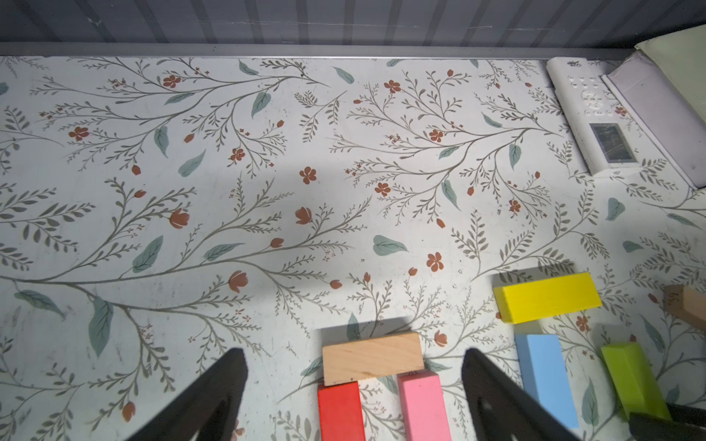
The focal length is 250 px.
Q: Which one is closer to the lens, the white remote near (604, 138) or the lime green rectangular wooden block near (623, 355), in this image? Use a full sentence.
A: Measured from the camera, the closer of the white remote near (604, 138) and the lime green rectangular wooden block near (623, 355) is the lime green rectangular wooden block.
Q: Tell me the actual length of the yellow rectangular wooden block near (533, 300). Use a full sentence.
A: The object referred to as the yellow rectangular wooden block near (533, 300) is roughly 9.3 cm long.
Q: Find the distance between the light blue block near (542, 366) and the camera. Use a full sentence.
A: The light blue block near (542, 366) has a depth from the camera of 19.5 cm.
